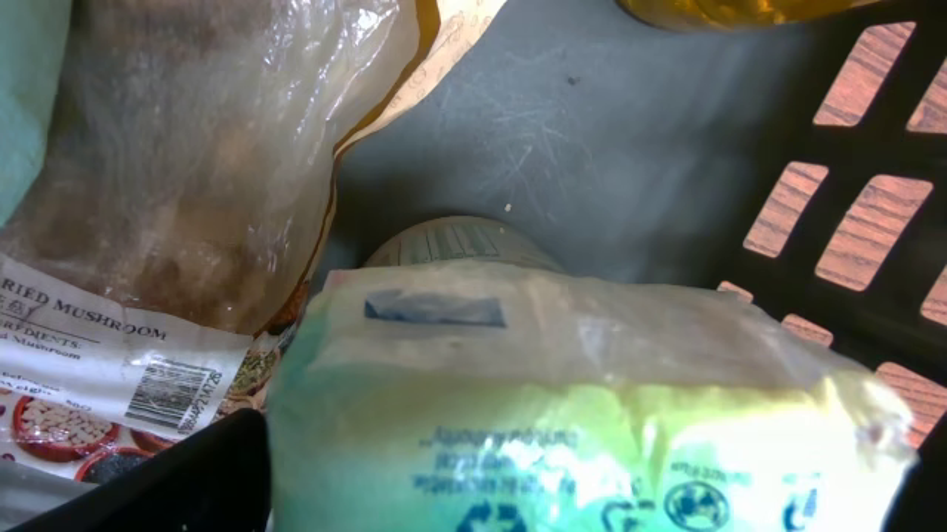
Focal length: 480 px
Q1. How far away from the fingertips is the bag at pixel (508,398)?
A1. 5 cm

